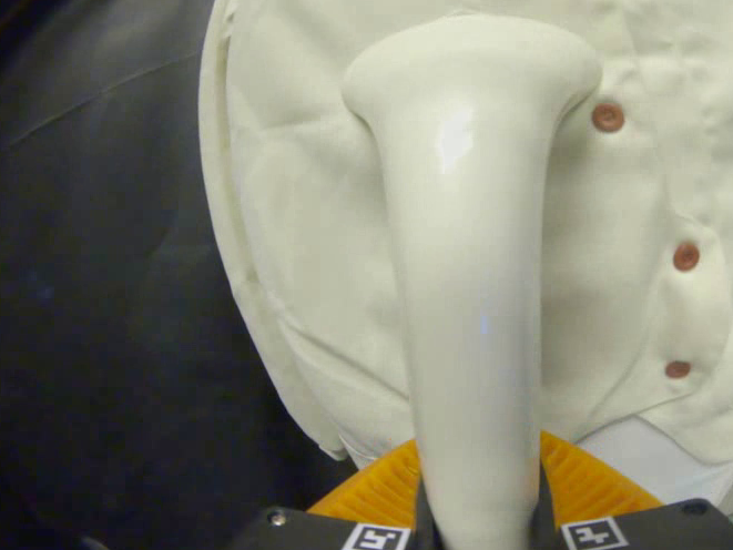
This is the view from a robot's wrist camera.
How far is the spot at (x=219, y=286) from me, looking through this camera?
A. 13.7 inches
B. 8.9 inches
A.
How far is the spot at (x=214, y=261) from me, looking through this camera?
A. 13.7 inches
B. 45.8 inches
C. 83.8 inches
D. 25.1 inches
A.
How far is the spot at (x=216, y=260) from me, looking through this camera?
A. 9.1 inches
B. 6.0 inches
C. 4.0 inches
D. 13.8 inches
D.
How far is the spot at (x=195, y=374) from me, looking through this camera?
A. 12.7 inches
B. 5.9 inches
A.
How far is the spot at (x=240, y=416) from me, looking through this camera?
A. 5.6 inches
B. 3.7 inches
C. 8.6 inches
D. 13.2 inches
D.
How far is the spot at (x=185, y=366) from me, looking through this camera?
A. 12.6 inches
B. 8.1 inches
A.
